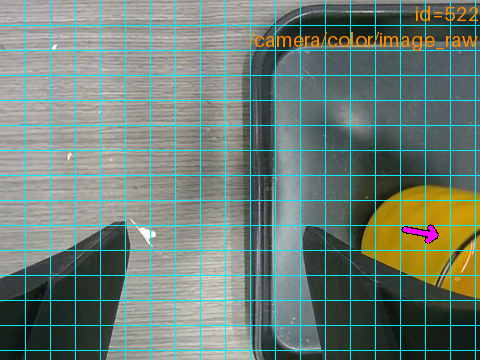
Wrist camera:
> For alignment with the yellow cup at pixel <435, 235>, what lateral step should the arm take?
right by 0.107 m
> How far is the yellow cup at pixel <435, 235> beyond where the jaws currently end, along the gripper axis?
approximately 0.009 m
